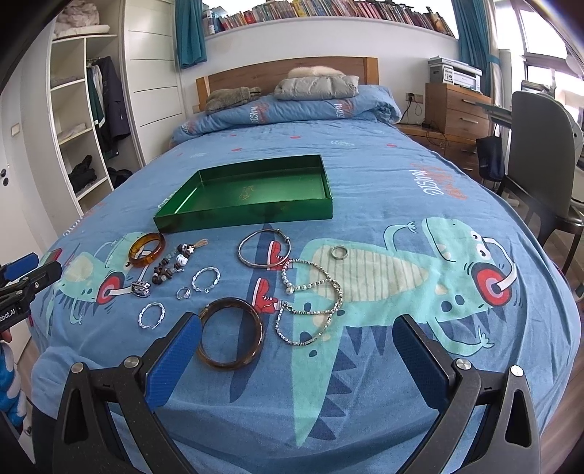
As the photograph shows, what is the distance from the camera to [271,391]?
6.42 inches

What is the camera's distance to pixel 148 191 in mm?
554

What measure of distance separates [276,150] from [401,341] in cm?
71.8

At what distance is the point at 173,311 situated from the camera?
0.749ft

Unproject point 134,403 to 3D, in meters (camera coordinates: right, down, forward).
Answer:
(-0.048, 0.046, 0.041)

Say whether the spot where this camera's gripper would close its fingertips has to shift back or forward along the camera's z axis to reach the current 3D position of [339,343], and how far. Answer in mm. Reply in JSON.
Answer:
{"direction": "forward", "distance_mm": 59}

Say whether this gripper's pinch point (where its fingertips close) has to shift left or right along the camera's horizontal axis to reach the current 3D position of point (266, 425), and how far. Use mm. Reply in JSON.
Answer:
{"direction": "left", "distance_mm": 26}

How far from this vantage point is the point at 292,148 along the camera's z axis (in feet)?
2.291

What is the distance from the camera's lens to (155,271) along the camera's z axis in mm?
281

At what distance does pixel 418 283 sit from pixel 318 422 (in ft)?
0.578

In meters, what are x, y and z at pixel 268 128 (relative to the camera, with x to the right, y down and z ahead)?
(-0.166, -0.694, 1.154)

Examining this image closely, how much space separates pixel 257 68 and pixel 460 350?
210.3 centimetres

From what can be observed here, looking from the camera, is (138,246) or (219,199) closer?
(138,246)

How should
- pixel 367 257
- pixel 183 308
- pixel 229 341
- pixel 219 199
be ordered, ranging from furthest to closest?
pixel 219 199 → pixel 367 257 → pixel 183 308 → pixel 229 341

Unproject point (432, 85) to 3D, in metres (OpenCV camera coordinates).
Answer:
(1.132, -1.364, 1.249)

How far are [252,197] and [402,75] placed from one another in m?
1.955

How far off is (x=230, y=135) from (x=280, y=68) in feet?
3.055

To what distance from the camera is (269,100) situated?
1.260 m

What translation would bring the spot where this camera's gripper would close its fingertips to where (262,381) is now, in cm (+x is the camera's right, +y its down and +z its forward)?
(-3.1, 7.9, 4.1)

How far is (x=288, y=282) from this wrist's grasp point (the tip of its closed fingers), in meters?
0.119

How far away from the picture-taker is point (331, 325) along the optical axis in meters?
0.203

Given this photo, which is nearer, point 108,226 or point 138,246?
point 138,246

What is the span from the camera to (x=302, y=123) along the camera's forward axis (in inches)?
46.95

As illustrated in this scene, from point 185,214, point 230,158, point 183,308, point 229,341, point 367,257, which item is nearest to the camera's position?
point 229,341

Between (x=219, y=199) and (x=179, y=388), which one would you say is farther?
(x=219, y=199)

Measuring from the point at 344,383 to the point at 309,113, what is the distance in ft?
4.734

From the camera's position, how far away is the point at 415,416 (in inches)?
5.01
